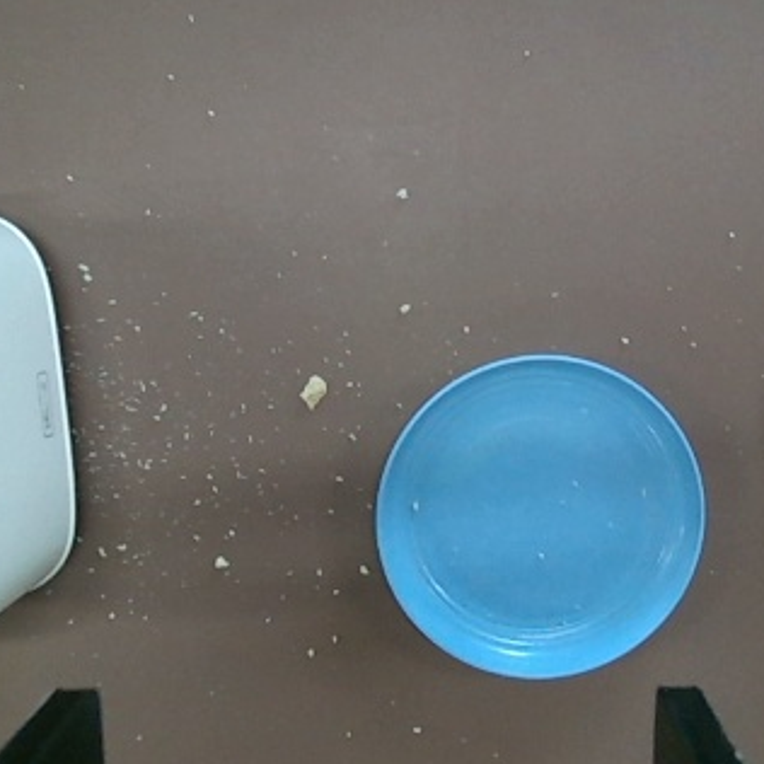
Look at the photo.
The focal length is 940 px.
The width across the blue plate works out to 198 mm.
